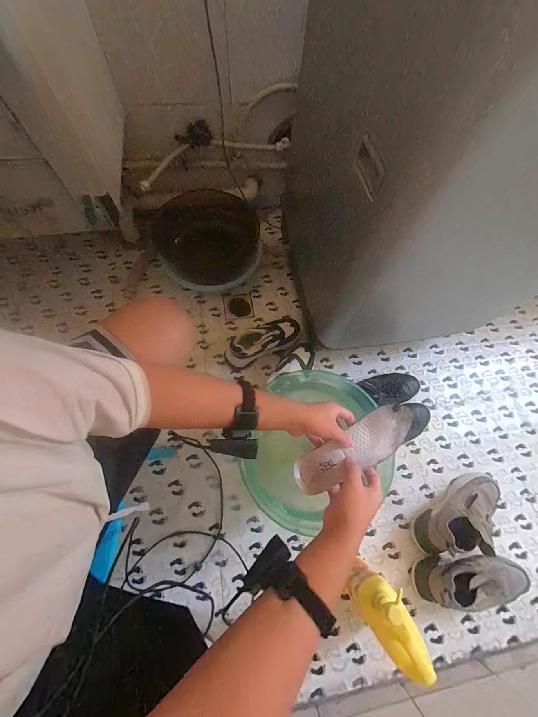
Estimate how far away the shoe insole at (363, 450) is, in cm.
47.3
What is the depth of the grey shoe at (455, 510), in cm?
69.5
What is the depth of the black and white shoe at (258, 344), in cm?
85.0
